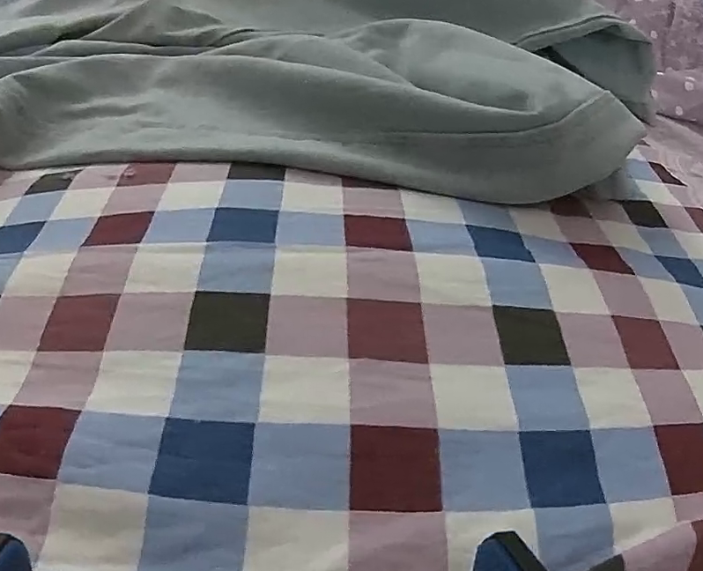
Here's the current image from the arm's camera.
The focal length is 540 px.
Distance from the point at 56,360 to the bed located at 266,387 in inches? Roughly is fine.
3 inches
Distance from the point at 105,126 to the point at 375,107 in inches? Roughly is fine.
6 inches
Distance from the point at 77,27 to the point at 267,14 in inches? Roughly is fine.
6 inches
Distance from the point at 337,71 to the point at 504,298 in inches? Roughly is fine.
6 inches
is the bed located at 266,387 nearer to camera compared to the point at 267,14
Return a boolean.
True
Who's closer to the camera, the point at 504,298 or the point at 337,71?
The point at 504,298
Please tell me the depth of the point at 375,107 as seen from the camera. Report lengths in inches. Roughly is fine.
10 inches
